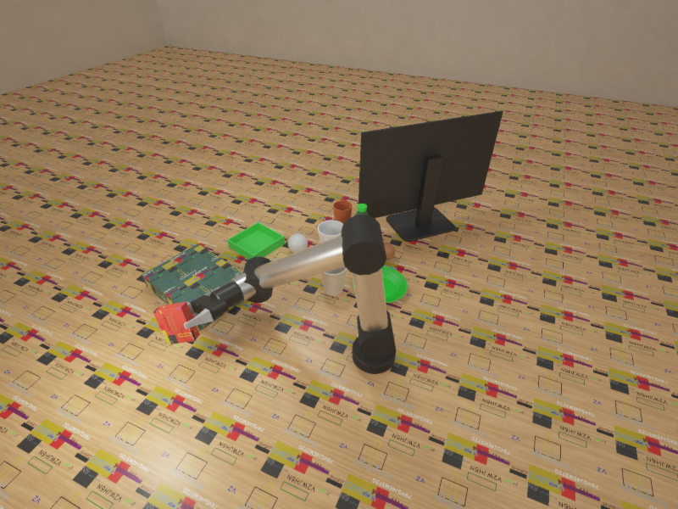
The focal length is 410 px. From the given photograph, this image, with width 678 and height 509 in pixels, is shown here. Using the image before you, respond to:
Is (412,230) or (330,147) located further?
(330,147)

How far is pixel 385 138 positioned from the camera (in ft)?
4.093

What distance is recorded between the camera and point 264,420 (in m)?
0.919

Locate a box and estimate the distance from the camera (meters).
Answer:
(190,277), 1.209 meters

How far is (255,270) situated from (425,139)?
2.262 feet

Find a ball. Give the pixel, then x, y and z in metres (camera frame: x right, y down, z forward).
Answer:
(297, 243), at (-0.136, -0.038, 1.345)

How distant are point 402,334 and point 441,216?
23.95 inches

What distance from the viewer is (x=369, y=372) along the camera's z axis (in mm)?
1011

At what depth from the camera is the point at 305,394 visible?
969 millimetres

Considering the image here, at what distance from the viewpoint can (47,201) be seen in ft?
5.405

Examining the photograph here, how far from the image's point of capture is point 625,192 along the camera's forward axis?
1.721 metres

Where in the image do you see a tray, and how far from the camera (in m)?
(256, 241), 1.438 m

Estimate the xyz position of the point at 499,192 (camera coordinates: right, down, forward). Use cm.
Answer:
(67.7, -25.9, 171.2)

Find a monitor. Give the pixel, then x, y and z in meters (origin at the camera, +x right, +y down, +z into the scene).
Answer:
(425,170), at (0.288, -0.279, 1.359)

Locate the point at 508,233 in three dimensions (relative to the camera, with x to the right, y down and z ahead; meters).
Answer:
(0.617, -0.076, 1.484)

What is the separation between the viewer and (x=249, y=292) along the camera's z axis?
41.07 inches

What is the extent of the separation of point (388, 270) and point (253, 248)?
1.541ft

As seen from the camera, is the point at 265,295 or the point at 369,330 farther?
the point at 265,295

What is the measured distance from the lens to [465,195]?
152.3 centimetres

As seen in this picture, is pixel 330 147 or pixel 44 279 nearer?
pixel 44 279

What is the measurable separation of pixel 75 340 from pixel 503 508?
1.102m
